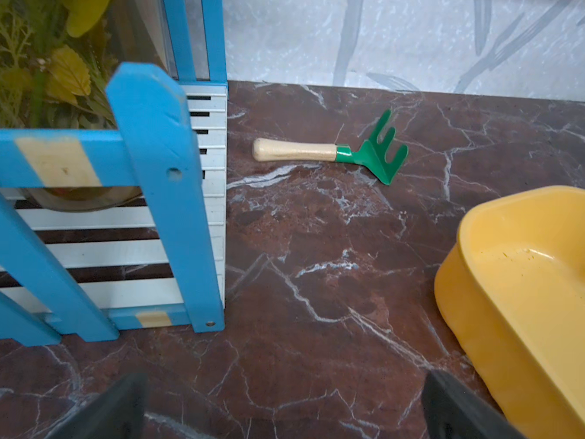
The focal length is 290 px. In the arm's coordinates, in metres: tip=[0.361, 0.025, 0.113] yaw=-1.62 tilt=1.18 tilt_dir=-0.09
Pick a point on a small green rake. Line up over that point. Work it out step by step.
Small green rake: pixel (343, 152)
Going straight down, the gripper lands at: (269, 432)
Error right in the picture ~ 0.072 m
Error up in the picture ~ 0.232 m
Picture right, in the arm's axes = (cos(yaw), sin(yaw)) = (cos(-1.62), sin(-1.62)) = (-0.049, -0.999)
Picture up, in the arm's axes = (-sin(yaw), cos(yaw)) = (0.999, -0.049)
Move = error right * picture right + error up * picture up = 0.072 * (-0.049, -0.999) + 0.232 * (0.999, -0.049) = (0.228, -0.083) m
Goal = tip + move = (0.361, 0.025) + (0.228, -0.083) = (0.589, -0.058) m
Length of the move = sqrt(0.228**2 + (-0.083)**2) = 0.243 m
Already lined up (within 0.02 m)? 0.243 >= 0.02, so no
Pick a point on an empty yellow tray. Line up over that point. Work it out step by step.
Empty yellow tray: pixel (570, 306)
Going straight down, the gripper lands at: (269, 432)
Error right in the picture ~ 0.243 m
Error up in the picture ~ 0.081 m
Picture right, in the arm's axes = (cos(yaw), sin(yaw)) = (cos(-1.62), sin(-1.62)) = (-0.049, -0.999)
Picture up, in the arm's axes = (-sin(yaw), cos(yaw)) = (0.999, -0.049)
Move = error right * picture right + error up * picture up = 0.243 * (-0.049, -0.999) + 0.081 * (0.999, -0.049) = (0.069, -0.247) m
Goal = tip + move = (0.361, 0.025) + (0.069, -0.247) = (0.430, -0.222) m
Length of the move = sqrt(0.069**2 + (-0.247)**2) = 0.256 m
Already lined up (within 0.02 m)? 0.256 >= 0.02, so no
